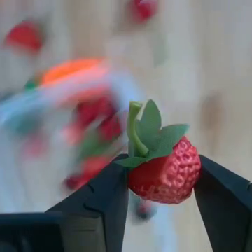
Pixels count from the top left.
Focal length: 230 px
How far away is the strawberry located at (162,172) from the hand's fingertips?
2.5 centimeters

